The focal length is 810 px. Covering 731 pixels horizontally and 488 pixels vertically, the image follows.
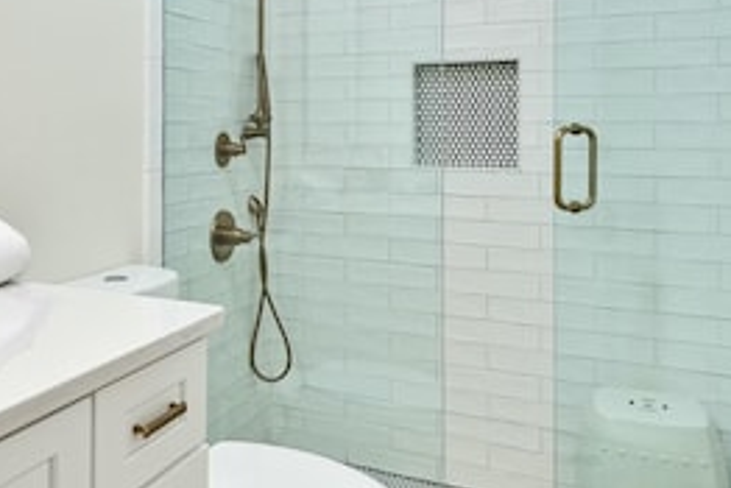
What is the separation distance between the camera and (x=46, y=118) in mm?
1766

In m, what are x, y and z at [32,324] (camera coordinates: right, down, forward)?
(-0.52, 0.13, 1.22)

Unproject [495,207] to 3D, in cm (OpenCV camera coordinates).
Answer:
(39, -13, 277)

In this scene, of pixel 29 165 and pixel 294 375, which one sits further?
pixel 294 375

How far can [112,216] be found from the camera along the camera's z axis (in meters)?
2.05

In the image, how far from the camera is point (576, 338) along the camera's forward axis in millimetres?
2659

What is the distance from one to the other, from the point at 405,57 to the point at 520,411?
1161mm

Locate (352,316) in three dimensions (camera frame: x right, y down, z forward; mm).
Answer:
(-53, 201, 2467)

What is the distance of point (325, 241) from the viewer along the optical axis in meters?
2.46

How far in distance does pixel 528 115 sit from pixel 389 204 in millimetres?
585

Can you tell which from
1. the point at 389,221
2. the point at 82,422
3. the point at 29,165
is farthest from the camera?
the point at 389,221

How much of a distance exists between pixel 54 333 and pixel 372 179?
1.39 metres

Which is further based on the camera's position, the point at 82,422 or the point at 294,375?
the point at 294,375

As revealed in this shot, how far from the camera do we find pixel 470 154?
2741 mm

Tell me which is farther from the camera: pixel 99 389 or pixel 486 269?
pixel 486 269

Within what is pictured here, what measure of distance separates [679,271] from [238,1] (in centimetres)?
146

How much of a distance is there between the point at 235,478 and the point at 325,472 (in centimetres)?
21

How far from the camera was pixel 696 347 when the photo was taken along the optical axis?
2.62 m

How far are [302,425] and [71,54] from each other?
4.17 ft

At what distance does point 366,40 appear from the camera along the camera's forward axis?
8.07 feet

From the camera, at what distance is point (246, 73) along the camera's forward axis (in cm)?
241

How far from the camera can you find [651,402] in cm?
256

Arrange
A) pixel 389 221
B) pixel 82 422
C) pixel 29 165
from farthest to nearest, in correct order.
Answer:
1. pixel 389 221
2. pixel 29 165
3. pixel 82 422
